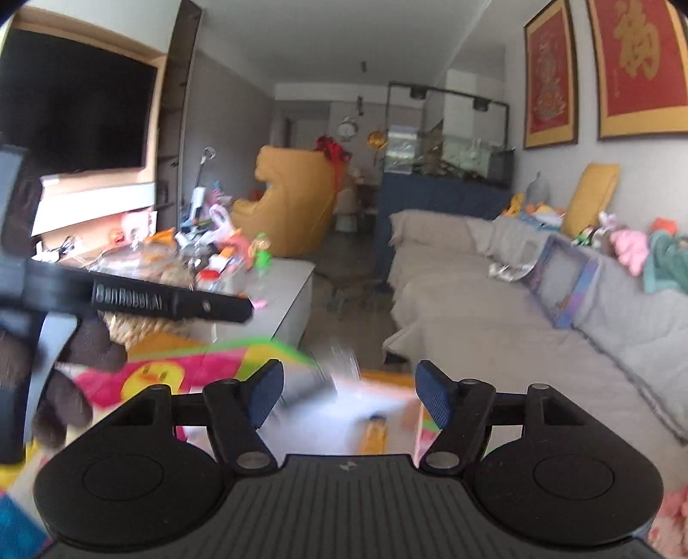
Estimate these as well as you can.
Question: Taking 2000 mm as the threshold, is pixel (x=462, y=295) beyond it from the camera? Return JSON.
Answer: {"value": false}

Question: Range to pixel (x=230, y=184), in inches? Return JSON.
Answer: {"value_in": 145.9}

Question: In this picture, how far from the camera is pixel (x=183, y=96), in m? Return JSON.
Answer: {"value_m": 2.400}

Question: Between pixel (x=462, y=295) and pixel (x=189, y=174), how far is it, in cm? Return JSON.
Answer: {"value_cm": 303.2}

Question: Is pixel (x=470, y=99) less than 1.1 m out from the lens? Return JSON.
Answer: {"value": false}

